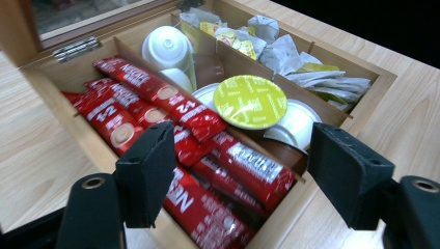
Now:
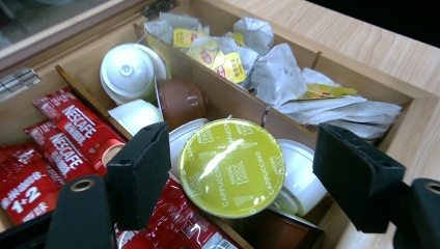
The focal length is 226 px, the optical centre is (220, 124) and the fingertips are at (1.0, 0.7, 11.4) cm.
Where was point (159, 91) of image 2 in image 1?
[193, 60]
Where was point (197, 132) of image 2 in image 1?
[225, 81]
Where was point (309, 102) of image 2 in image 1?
[305, 73]
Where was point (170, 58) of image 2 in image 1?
[199, 40]
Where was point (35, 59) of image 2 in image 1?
[100, 31]
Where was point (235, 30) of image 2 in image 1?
[248, 25]
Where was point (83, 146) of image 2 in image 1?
[141, 88]
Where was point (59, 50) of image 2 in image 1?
[118, 26]
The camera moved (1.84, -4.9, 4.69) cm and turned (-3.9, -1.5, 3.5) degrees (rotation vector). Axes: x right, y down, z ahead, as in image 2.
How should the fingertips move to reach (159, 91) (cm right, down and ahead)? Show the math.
Same point in image 1: (193, 60)
Lens distortion: small
Without the rotation = (193, 60) rotated by (3.9, 1.5, -3.5) degrees = (194, 45)
Shift in y = 45 − 91 = -46 px
Pixels from centre = 45 − 124 = -79 px
Depth = (focal length × move down − pixels from centre × move ahead) ÷ shift = (226 × (-4.9) − (-79) × 4.69) ÷ (-46) = (-1107.4 − (-370.51)) ÷ (-46) = -736.89 ÷ (-46) = 16.0 cm
Right of the camera = (x − centre x) × depth ÷ focal length = (159 − 220) × 16.0 ÷ 226 = -4.3 cm
Down from the camera = (y − centre y) × depth ÷ focal length = (91 − 124) × 16.0 ÷ 226 = -2.3 cm
From the fingertips = (right, down, depth) − fingertips = (-4.3, -2.3, 16.0) − (1.0, 0.7, 11.4) = (-5.3, -3.0, 4.6) cm
Between the fingers? no
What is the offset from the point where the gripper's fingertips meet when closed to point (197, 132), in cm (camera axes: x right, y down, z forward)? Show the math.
Same point in image 1: (225, 81)
Lens distortion: small
Without the rotation = (225, 81) rotated by (3.9, 1.5, -3.5) degrees = (228, 64)
Shift in y = 64 − 132 = -68 px
Pixels from centre = 64 − 124 = -60 px
Depth = (focal length × move down − pixels from centre × move ahead) ÷ shift = (226 × (-4.9) − (-60) × 4.69) ÷ (-68) = (-1107.4 − (-281.4)) ÷ (-68) = -826 ÷ (-68) = 12.1 cm
Right of the camera = (x − centre x) × depth ÷ focal length = (197 − 220) × 12.1 ÷ 226 = -1.2 cm
Down from the camera = (y − centre y) × depth ÷ focal length = (132 − 124) × 12.1 ÷ 226 = 0.4 cm
From the fingertips = (right, down, depth) − fingertips = (-1.2, 0.4, 12.1) − (1.0, 0.7, 11.4) = (-2.2, -0.3, 0.7) cm
Between the fingers? maybe
